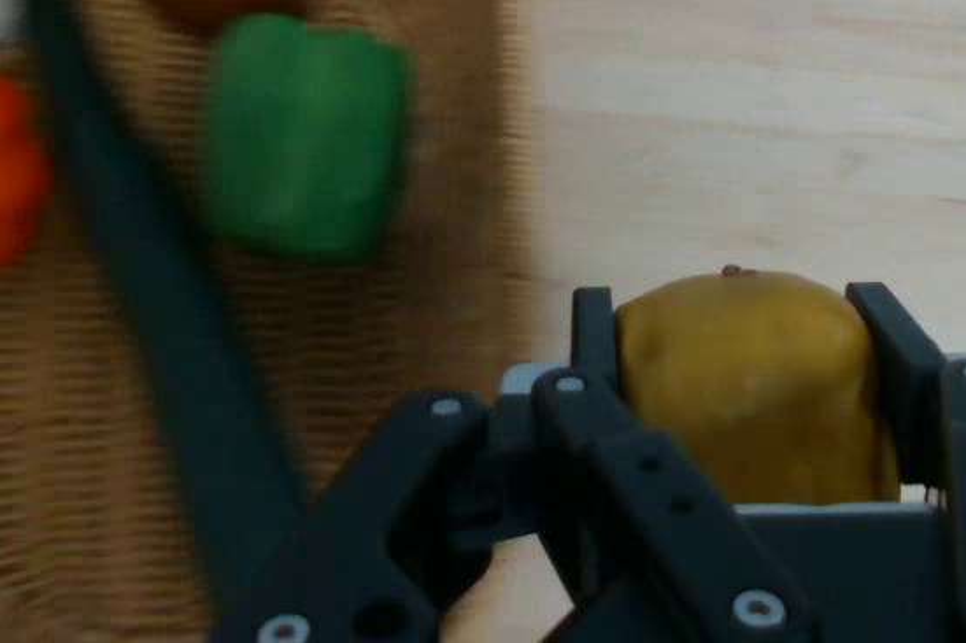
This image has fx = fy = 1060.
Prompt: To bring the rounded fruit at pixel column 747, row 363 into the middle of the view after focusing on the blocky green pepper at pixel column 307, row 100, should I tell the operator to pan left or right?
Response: right

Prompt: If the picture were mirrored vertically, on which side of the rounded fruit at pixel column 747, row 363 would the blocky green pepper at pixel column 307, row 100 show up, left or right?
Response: left

